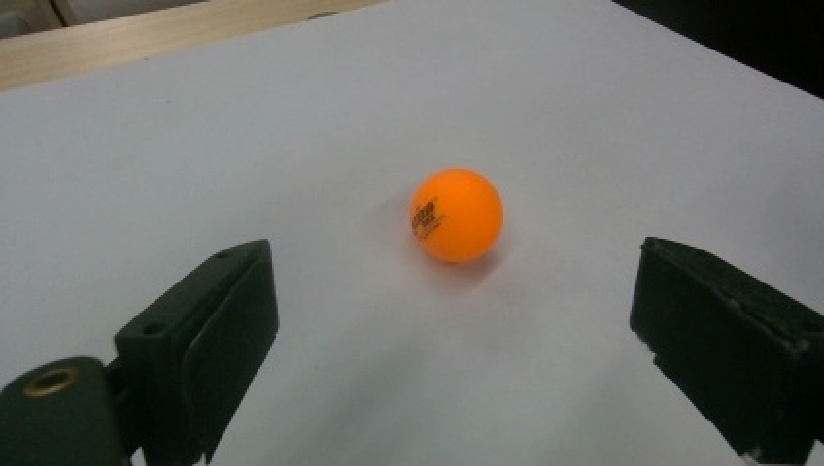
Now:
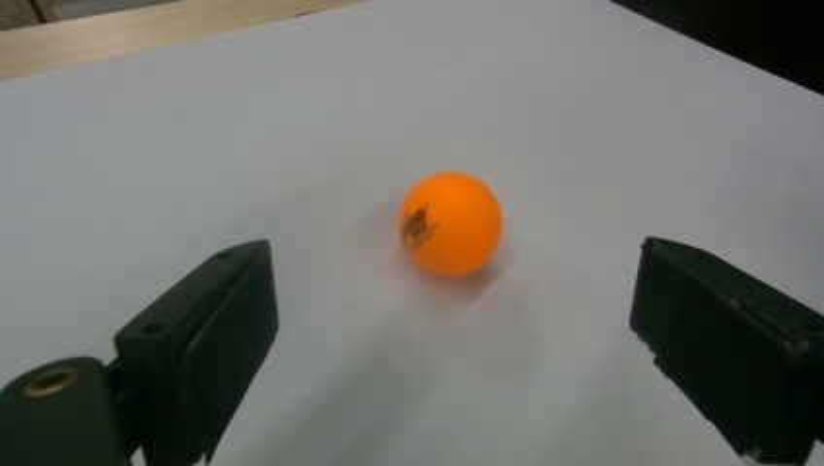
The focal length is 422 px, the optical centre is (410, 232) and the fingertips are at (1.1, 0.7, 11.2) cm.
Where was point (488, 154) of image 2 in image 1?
[493, 152]
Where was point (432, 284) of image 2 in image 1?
[439, 270]
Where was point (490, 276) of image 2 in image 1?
[492, 263]
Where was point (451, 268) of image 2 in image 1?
[456, 256]
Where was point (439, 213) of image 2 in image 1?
[446, 206]
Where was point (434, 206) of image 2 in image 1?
[442, 200]
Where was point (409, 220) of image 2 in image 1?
[419, 211]
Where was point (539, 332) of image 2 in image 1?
[536, 314]
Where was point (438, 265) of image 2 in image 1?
[444, 252]
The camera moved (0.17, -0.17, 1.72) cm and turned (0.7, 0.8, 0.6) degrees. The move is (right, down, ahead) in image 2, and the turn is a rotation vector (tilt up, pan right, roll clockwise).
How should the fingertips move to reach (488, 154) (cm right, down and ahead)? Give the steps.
In image 1: (493, 152)
Lens distortion: small
Without the rotation = (493, 152) rotated by (-0.7, -0.8, -0.6) degrees = (486, 157)
Shift in y = 157 − 154 = 3 px, too small to triangulate
Estimated depth ≈ 22.5 cm
Right of the camera = (x − centre x) × depth ÷ focal length = (488 − 410) × 22.5 ÷ 422 = 4.2 cm
Down from the camera = (y − centre y) × depth ÷ focal length = (154 − 232) × 22.5 ÷ 422 = -4.2 cm
Offset = (right, down, depth) − fingertips = (4.2, -4.2, 22.5) − (1.1, 0.7, 11.2) = (3.1, -4.9, 11.3) cm
Is that point where the fingertips would close? no
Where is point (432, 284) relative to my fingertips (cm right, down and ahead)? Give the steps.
In image 1: (439, 270)
Lens distortion: small
Without the rotation = (439, 270) rotated by (-0.7, -0.8, -0.6) degrees = (434, 275)
Shift in y = 275 − 284 = -9 px, too small to triangulate
Estimated depth ≈ 16.8 cm
Right of the camera = (x − centre x) × depth ÷ focal length = (432 − 410) × 16.8 ÷ 422 = 0.9 cm
Down from the camera = (y − centre y) × depth ÷ focal length = (284 − 232) × 16.8 ÷ 422 = 2.1 cm
Offset = (right, down, depth) − fingertips = (0.9, 2.1, 16.8) − (1.1, 0.7, 11.2) = (-0.2, 1.4, 5.6) cm
Is that point where the fingertips would close? no
